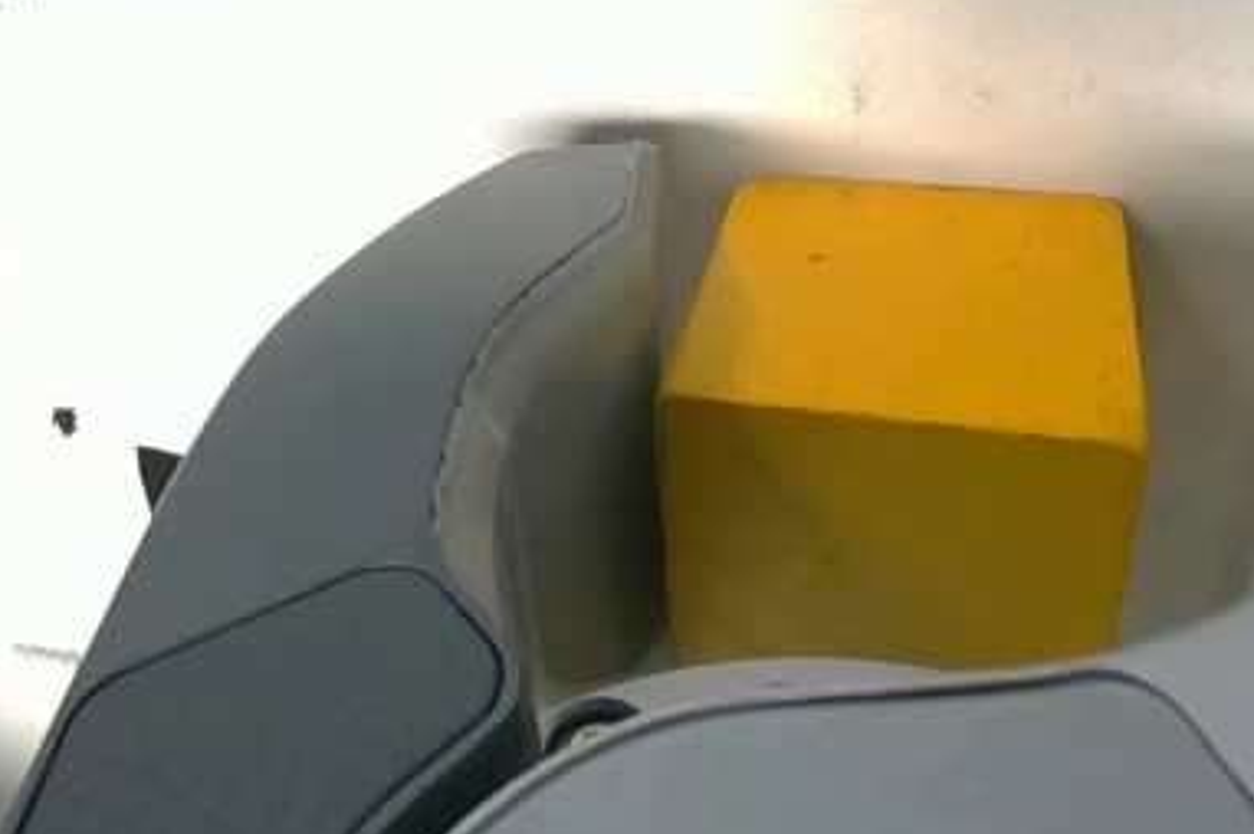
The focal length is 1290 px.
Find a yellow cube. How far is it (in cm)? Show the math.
Position in the image: (910, 428)
Edges: (658, 419), (1147, 425)
Size in pixels = √((1147 − 658)² + (425 − 419)²) = 489 px
Real size ≈ 4.0 cm
Depth = focal length × real size ÷ size in pixels = 1290 × 4.0 ÷ 489 = 10.6 cm
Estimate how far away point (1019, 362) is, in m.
0.11
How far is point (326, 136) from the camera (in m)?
0.15
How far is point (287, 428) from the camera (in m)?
0.09
